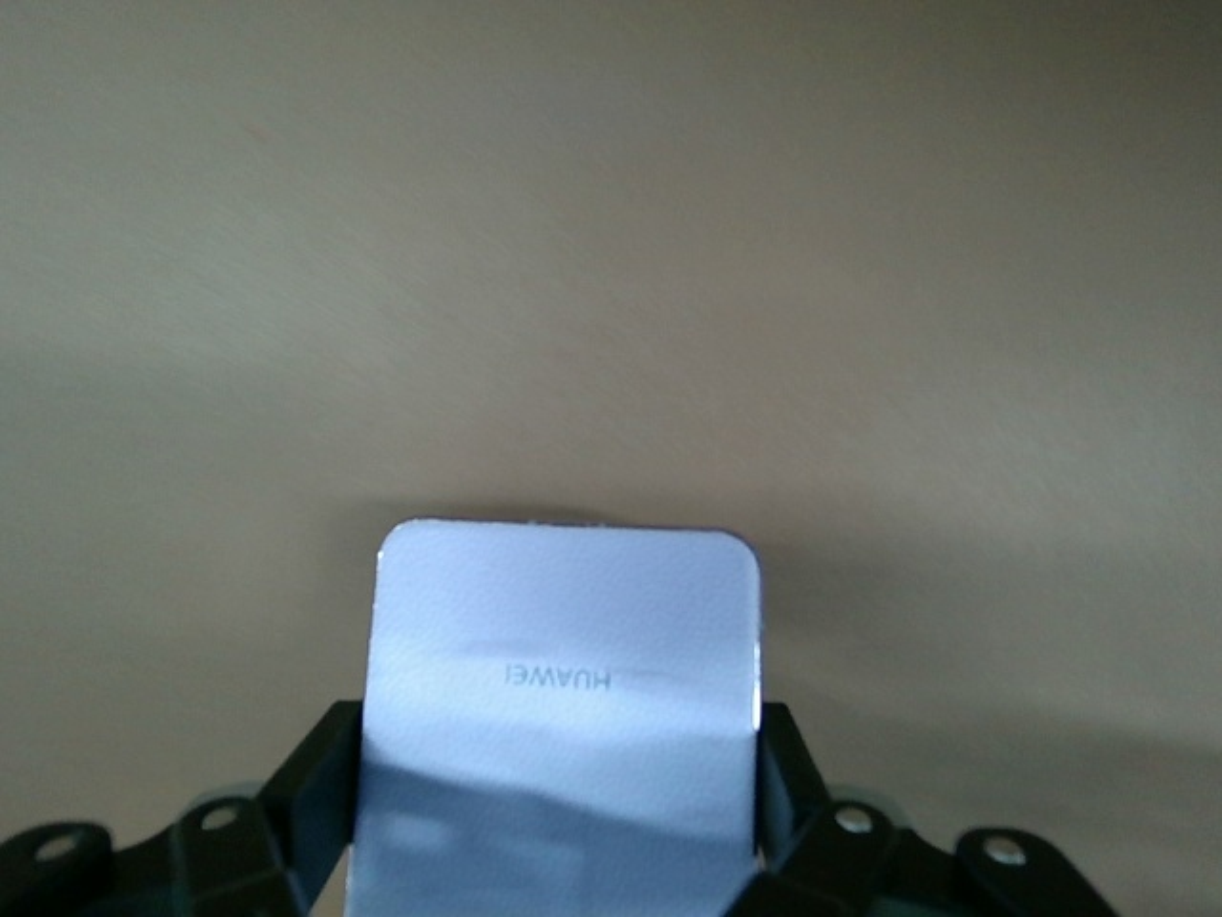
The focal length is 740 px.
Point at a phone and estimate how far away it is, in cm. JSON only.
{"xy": [558, 744], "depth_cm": 13.5}
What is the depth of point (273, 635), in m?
0.18
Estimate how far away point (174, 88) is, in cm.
17.8
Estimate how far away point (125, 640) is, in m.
0.18
